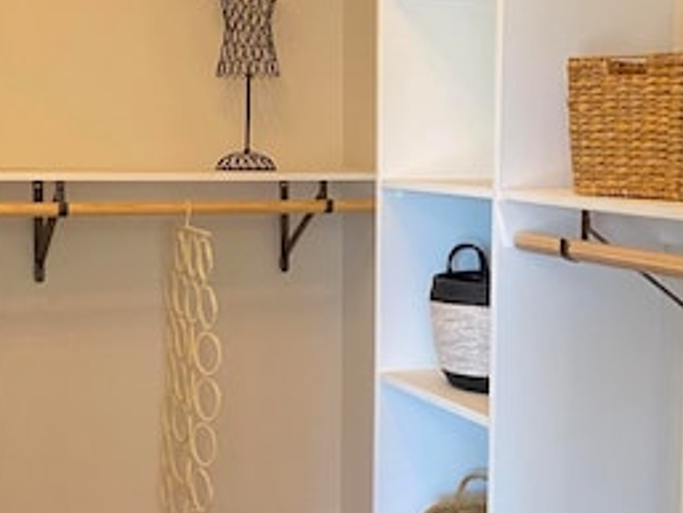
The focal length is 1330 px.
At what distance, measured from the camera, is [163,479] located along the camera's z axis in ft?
11.8

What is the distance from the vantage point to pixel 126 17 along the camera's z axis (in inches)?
135

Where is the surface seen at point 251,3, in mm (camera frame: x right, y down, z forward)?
(-231, -654, 3462)

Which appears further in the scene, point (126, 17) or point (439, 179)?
point (126, 17)

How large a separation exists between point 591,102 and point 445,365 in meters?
0.68

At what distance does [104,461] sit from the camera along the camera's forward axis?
11.5ft

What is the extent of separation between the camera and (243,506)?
3.67 meters

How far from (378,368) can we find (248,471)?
1.10 meters

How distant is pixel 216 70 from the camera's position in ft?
11.5

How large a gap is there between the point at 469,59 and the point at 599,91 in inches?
26.5

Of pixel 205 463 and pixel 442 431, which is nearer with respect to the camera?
pixel 442 431

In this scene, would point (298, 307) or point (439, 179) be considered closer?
point (439, 179)

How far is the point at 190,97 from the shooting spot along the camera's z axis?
3.50 m

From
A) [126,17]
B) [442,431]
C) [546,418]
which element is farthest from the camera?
[126,17]

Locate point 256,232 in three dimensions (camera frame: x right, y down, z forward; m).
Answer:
(-0.23, -0.06, 3.61)

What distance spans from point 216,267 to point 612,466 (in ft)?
4.94

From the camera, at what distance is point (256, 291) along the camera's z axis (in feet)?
11.9

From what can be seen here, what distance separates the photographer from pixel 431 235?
2677 mm

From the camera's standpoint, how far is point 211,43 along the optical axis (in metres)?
3.50

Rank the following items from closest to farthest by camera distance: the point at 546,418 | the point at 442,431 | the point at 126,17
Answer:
the point at 546,418
the point at 442,431
the point at 126,17

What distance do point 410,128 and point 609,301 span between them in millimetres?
575

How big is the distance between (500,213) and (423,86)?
50cm

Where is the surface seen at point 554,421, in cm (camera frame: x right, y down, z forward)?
(37, 29, 230)
